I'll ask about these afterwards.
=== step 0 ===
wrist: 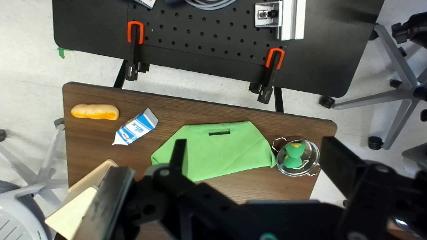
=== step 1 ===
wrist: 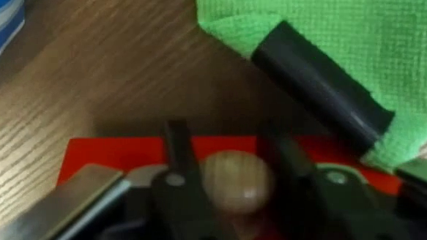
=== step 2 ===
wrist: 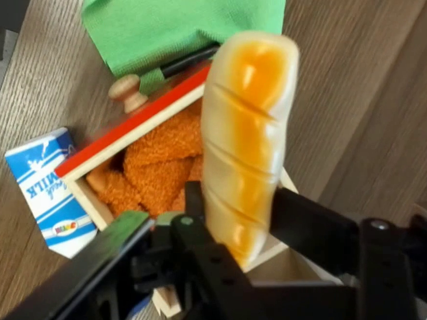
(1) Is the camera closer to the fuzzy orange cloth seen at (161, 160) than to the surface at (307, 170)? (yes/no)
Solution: yes
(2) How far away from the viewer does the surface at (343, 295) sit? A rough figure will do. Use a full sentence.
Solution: The estimated depth of the surface at (343, 295) from the camera is 3 inches.
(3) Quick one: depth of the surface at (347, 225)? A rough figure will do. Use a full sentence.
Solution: The distance from the camera to the surface at (347, 225) is 5 inches.
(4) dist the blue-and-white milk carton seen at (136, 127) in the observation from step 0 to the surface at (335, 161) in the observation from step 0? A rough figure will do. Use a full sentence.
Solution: Taking depth into account, the blue-and-white milk carton seen at (136, 127) in the observation from step 0 and the surface at (335, 161) in the observation from step 0 are 18 inches apart.
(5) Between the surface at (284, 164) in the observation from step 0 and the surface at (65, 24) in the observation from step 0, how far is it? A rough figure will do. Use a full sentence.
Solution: The 3D distance between the surface at (65, 24) in the observation from step 0 and the surface at (284, 164) in the observation from step 0 comes to 21 inches.
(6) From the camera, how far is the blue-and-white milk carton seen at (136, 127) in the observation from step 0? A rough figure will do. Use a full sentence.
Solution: The z-distance from the camera to the blue-and-white milk carton seen at (136, 127) in the observation from step 0 is 21 inches.
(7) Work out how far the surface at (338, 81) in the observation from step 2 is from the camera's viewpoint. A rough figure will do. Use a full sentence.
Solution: The camera is separated from the surface at (338, 81) in the observation from step 2 by 12 inches.
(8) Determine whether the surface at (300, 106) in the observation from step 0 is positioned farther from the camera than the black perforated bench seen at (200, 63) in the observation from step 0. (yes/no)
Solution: yes
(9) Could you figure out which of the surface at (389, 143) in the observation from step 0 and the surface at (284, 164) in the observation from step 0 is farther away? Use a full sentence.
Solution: Of the two, the surface at (389, 143) in the observation from step 0 and the surface at (284, 164) in the observation from step 0, the farther is the surface at (389, 143) in the observation from step 0.
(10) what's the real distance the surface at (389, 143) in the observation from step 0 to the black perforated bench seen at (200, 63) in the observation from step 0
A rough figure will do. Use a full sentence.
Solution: The real-world distance between the surface at (389, 143) in the observation from step 0 and the black perforated bench seen at (200, 63) in the observation from step 0 is approximately 47 inches.
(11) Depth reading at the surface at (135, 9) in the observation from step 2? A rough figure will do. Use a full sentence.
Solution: Along the camera's viewing axis, the surface at (135, 9) in the observation from step 2 is 10 inches out.
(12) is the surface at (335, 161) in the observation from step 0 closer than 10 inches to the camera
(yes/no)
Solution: yes
